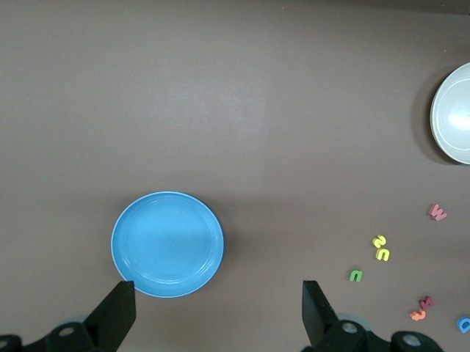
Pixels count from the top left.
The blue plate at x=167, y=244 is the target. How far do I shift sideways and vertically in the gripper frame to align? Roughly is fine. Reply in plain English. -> It's 120 mm left and 91 mm down.
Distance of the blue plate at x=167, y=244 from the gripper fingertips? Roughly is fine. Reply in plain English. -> I estimate 389 mm.
